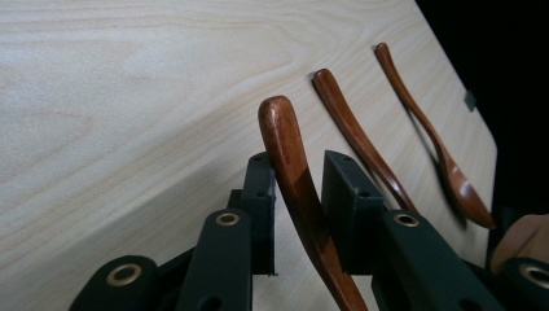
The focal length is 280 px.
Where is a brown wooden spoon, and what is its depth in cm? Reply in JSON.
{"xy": [279, 126], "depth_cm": 8.1}
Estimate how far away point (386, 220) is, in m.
0.07
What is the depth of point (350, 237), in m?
0.07
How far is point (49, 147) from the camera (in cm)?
8.2
